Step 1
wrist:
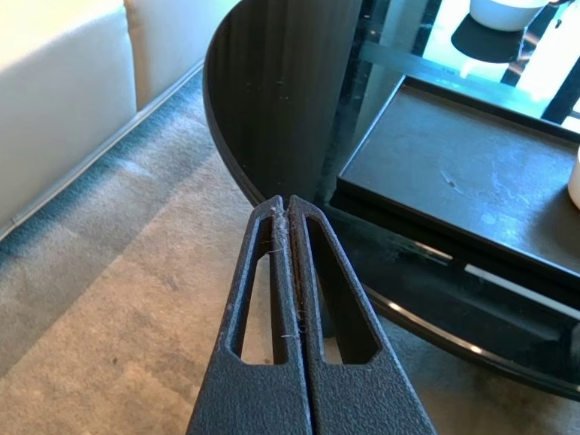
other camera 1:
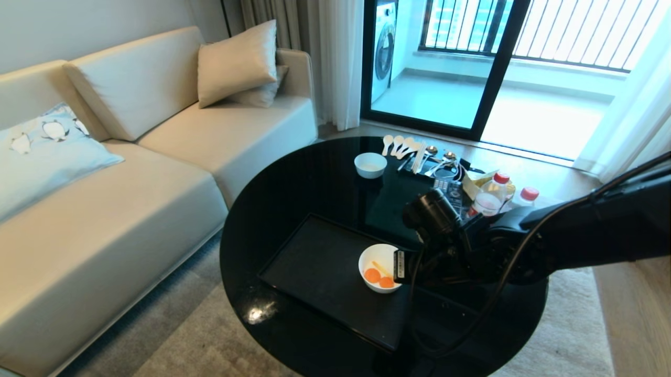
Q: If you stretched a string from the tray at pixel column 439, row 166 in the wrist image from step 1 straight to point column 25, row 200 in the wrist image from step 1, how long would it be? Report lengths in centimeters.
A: 70.1
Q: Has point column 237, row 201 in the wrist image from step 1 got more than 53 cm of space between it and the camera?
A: Yep.
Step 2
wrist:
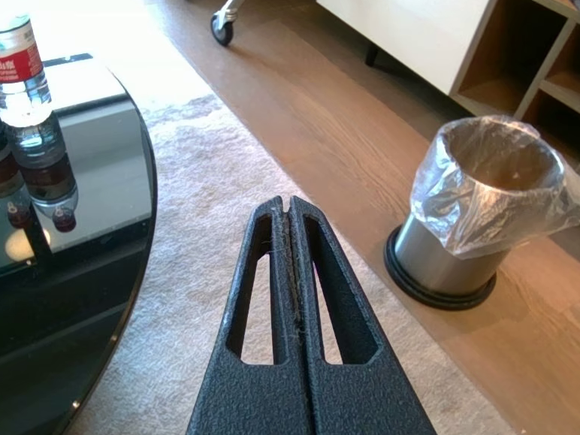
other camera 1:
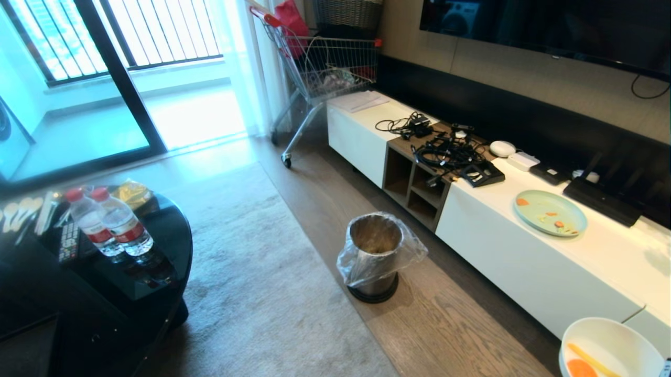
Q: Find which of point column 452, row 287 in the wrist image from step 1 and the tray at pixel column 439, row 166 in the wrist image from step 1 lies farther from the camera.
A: tray at pixel column 439, row 166 in the wrist image from step 1
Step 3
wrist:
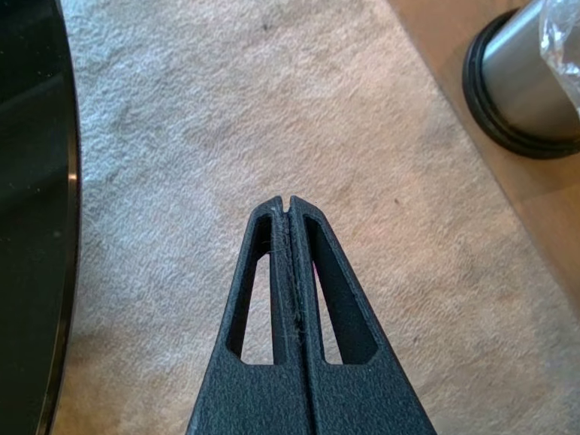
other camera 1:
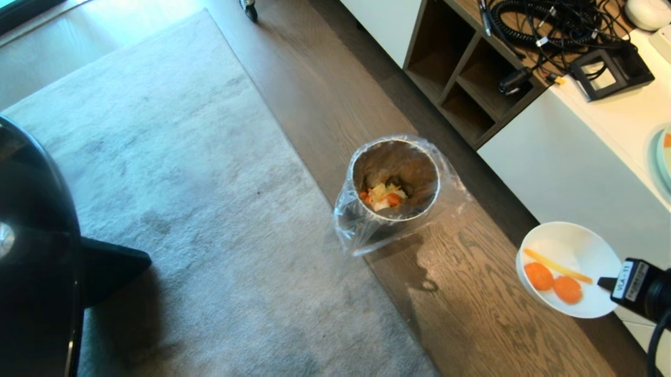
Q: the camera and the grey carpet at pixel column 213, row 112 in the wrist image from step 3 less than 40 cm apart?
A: Nope.
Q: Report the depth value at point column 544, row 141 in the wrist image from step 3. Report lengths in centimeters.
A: 73.2
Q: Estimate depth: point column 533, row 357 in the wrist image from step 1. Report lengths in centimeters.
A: 43.1
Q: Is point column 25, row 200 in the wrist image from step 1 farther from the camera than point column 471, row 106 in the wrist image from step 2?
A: Nope.
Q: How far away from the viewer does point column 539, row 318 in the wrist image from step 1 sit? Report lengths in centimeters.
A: 46.0
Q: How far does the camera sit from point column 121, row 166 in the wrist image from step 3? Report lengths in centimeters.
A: 67.5
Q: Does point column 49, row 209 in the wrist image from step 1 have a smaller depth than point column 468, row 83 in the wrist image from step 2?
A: Yep.
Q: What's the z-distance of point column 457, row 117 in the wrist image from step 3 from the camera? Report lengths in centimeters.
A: 75.0
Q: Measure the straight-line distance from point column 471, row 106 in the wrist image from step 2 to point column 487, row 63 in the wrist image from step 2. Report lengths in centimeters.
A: 11.1
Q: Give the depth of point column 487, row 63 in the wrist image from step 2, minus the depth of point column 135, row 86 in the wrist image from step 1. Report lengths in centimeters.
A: 22.7
